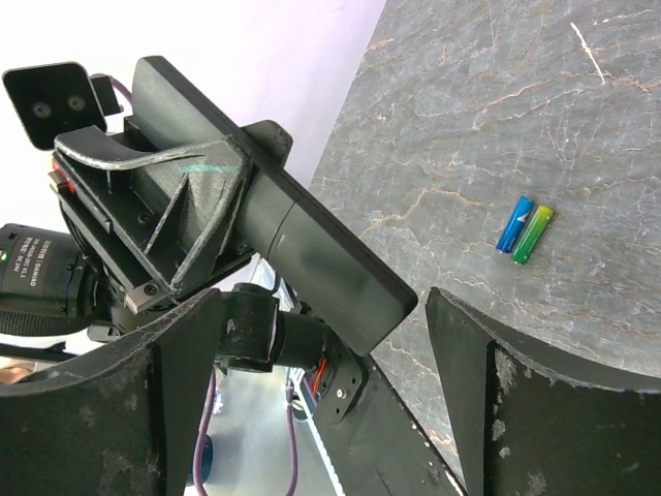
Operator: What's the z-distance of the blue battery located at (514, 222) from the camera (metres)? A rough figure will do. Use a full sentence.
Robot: The distance between the lens and the blue battery located at (514, 222) is 0.30 m.
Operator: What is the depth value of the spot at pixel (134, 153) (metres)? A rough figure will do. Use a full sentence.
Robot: The spot at pixel (134, 153) lies at roughly 0.19 m from the camera.
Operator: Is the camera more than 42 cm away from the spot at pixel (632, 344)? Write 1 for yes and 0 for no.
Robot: 0
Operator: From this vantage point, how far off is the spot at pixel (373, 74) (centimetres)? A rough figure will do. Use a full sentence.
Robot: Along the camera's viewing axis, the spot at pixel (373, 74) is 56 cm out.
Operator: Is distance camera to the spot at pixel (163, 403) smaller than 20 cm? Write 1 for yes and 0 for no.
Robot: 1
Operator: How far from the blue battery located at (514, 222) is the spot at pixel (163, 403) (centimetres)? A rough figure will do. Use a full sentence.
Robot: The blue battery located at (514, 222) lies at a distance from the spot at pixel (163, 403) of about 27 cm.
